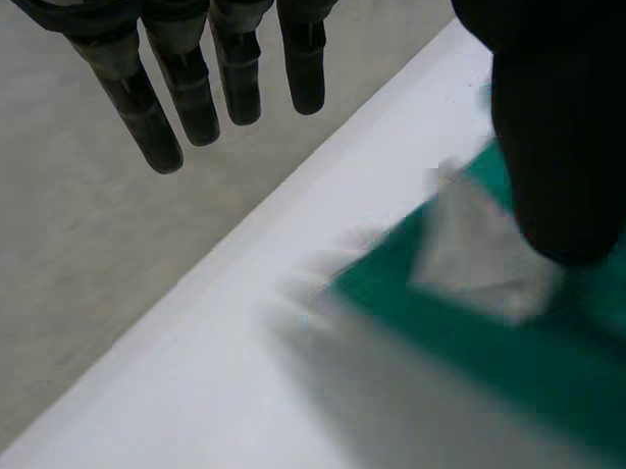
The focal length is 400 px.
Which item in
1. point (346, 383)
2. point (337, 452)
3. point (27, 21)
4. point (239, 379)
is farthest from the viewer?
point (27, 21)

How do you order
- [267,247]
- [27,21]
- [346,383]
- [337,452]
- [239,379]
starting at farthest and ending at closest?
[27,21], [267,247], [239,379], [346,383], [337,452]

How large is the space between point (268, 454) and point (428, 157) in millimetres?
201

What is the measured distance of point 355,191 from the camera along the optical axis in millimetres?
314

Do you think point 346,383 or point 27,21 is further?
point 27,21

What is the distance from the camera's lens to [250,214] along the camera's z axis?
0.562m

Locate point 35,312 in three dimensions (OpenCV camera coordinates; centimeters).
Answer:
(-34.0, 9.6, 48.2)

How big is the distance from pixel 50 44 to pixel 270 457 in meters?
0.544

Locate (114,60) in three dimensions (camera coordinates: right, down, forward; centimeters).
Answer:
(-6.0, -5.2, 11.9)

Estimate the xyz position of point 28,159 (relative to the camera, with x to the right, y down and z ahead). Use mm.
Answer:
(-341, -90, 472)

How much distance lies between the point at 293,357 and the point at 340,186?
0.655 feet

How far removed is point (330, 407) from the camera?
14.5 centimetres

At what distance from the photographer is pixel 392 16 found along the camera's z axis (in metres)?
0.665

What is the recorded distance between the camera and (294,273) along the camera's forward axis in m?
0.267

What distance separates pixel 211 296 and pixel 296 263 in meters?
0.121

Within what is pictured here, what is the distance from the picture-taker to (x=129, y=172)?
20.37 inches

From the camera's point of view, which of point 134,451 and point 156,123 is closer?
point 156,123

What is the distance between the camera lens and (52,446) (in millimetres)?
343

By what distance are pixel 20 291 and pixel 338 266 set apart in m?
0.445

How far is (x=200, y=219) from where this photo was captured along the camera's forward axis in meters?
0.556

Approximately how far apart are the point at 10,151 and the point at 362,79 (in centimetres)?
49.8

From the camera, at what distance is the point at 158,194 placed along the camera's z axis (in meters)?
0.533
